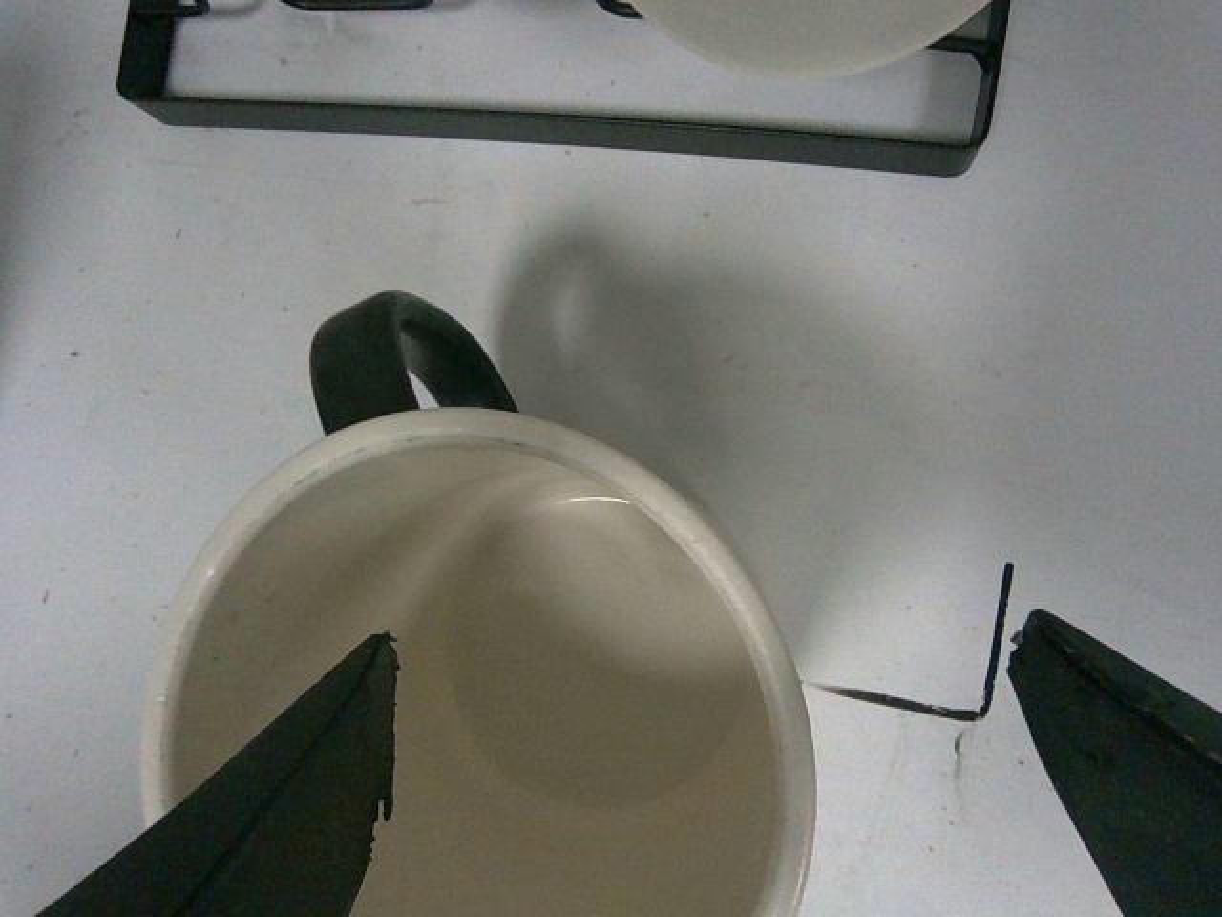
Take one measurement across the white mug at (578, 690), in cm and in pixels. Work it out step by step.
Real span ≈ 9.2 cm
Endpoints: (217, 531), (814, 794)
Span in the image = √((814 - 217)² + (794 - 531)²) = 652 px
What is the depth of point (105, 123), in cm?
22.7
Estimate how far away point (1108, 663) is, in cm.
8.5
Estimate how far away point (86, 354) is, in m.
0.222
